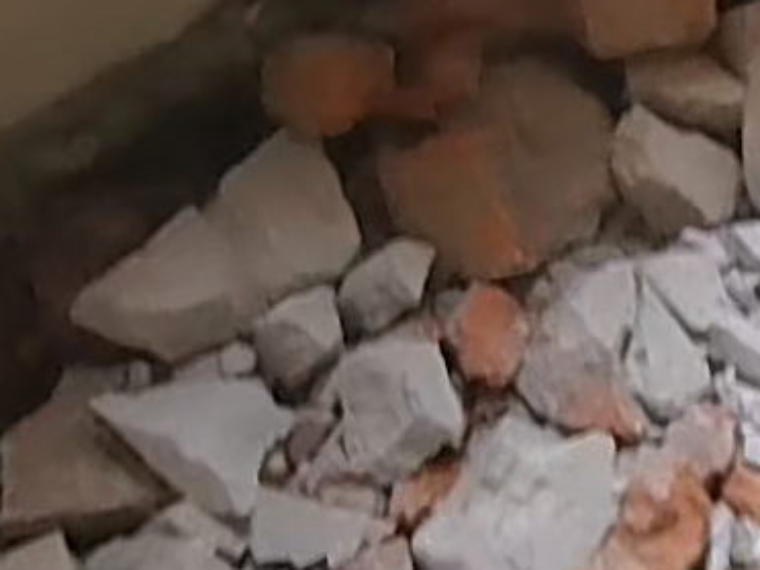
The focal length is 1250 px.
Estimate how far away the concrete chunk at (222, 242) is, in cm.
70.3
